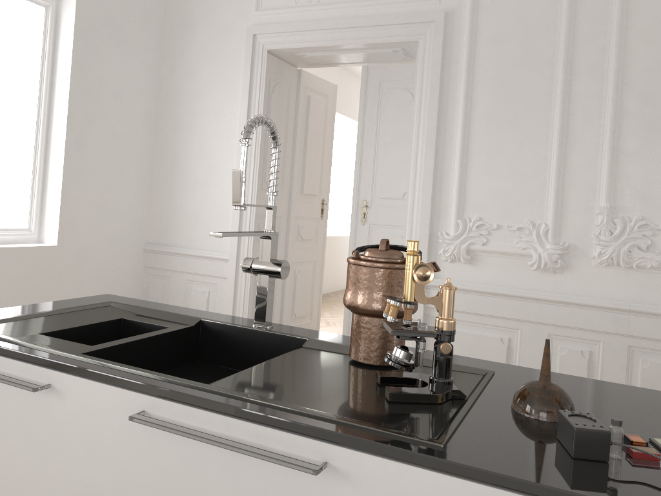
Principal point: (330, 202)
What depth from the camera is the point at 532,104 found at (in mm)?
3574

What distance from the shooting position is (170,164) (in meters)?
4.76

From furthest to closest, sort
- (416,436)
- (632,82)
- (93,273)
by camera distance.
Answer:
1. (93,273)
2. (632,82)
3. (416,436)

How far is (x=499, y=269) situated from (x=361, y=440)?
2.94 metres

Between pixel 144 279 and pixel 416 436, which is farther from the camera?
pixel 144 279

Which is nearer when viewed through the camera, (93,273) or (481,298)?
(481,298)

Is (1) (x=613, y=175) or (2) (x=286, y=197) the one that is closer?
(1) (x=613, y=175)

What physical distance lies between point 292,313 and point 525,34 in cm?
295

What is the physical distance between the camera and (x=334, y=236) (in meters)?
8.34

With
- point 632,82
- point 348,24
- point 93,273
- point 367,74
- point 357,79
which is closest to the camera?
point 632,82

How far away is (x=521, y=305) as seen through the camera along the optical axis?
139 inches

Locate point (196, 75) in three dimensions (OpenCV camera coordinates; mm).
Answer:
(-1100, -1043, 4687)

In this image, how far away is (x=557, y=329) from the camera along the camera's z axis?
11.3 ft

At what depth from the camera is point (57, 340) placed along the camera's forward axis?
4.32 feet

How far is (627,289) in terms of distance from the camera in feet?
10.9

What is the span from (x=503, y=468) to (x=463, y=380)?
423 mm

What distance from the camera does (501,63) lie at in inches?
144

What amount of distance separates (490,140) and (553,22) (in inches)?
31.9

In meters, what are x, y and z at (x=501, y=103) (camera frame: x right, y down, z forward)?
(1.10, -0.64, 3.65)

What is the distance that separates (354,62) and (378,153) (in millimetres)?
771

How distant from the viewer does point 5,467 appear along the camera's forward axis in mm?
1185

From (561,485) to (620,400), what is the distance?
1.59 feet

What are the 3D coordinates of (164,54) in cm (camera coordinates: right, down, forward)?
(-140, -125, 484)
